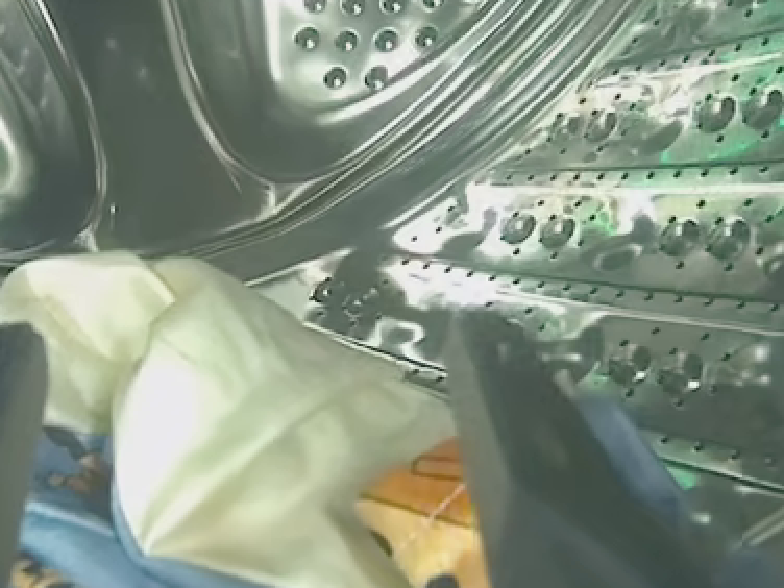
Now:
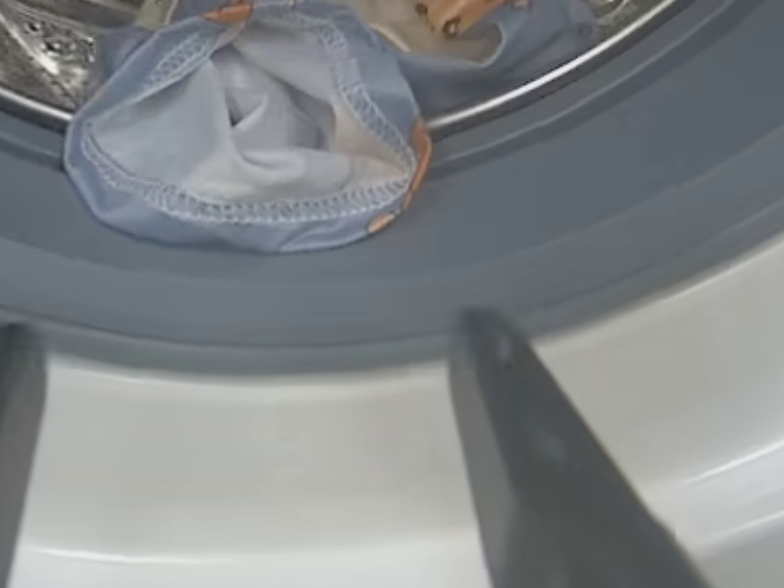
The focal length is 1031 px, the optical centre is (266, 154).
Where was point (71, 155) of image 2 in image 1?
out of view
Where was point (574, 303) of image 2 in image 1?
out of view
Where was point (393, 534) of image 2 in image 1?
out of view
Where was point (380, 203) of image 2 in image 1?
out of view
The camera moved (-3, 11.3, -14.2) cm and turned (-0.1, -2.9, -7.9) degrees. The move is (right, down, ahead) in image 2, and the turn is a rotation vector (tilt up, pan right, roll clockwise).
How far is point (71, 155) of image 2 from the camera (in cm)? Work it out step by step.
In image 1: out of view, so can't triangulate
Estimated depth ≈ 26.1 cm
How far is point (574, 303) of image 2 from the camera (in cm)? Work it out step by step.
In image 1: out of view, so can't triangulate
Estimated depth ≈ 24.0 cm
